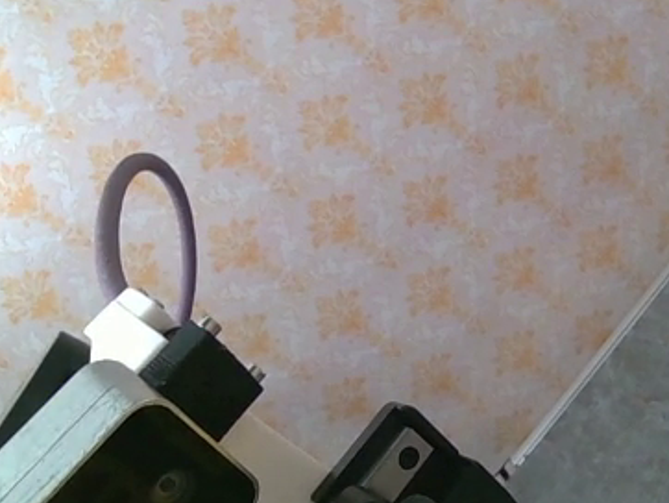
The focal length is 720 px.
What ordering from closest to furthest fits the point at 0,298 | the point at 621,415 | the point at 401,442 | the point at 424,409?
the point at 401,442
the point at 621,415
the point at 0,298
the point at 424,409

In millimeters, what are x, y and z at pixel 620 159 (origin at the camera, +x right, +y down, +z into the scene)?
(296, -95, 729)

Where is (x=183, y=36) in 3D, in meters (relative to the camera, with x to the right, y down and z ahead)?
(-0.127, -0.184, 0.645)

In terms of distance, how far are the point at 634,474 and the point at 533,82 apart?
0.38m

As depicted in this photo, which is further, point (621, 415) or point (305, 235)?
point (305, 235)

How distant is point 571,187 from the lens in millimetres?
729

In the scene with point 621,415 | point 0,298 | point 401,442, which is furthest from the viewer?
point 0,298

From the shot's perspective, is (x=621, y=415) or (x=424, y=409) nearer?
(x=621, y=415)

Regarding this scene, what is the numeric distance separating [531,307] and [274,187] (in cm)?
29.9

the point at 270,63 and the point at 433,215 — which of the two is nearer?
the point at 270,63

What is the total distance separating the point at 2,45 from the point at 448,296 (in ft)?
1.50

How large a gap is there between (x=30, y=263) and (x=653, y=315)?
1.892ft

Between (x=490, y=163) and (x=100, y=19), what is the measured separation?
1.220ft

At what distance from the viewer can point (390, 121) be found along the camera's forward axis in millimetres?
687

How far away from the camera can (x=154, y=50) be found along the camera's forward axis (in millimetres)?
645

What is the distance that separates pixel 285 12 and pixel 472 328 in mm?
359

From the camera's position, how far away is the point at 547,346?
0.77 m

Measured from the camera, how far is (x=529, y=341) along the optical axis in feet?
2.51

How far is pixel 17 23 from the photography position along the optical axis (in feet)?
2.05

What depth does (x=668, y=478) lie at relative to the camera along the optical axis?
53.8 centimetres

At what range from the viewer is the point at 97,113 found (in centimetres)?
65.0

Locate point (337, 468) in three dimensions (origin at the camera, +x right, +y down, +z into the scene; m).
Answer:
(0.001, 0.056, 0.184)

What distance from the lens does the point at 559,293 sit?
75.6cm
